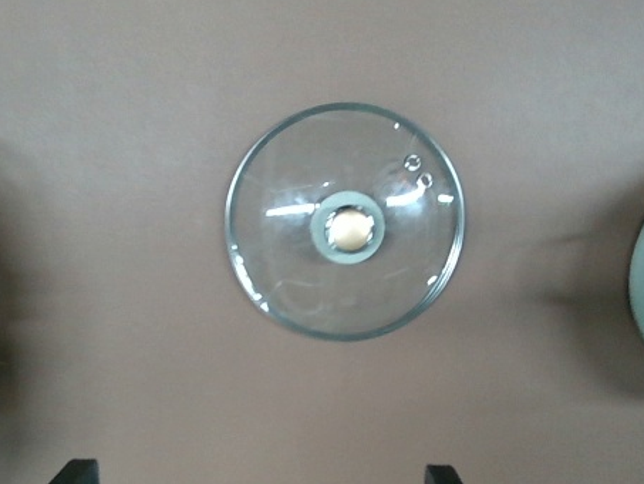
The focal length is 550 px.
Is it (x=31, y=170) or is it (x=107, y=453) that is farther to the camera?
(x=107, y=453)

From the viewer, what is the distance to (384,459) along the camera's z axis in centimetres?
59.6

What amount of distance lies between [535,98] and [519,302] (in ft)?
0.672

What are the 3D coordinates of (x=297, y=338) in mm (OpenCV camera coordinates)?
(-26, 102, 577)

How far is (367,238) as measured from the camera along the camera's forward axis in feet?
1.851

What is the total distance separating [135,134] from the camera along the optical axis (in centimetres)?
54.7

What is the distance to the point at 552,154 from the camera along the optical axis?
56.9cm

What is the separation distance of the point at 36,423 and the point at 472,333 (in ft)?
1.586

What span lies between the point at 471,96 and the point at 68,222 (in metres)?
0.422

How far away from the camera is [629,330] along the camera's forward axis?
1.945 feet

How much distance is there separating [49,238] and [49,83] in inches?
6.00

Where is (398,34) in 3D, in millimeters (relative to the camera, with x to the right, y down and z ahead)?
(73, -198, 550)

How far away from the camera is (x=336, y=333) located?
578 millimetres

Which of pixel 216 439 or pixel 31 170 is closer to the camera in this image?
pixel 31 170

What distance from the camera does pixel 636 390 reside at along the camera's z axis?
1.969ft

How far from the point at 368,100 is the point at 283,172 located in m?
0.109

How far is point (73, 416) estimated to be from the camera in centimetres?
57.5

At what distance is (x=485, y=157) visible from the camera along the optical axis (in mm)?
566

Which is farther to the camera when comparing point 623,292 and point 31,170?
point 623,292

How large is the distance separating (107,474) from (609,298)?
0.577 meters

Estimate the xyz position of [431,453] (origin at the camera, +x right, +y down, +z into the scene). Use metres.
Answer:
(0.121, 0.234, 0.598)
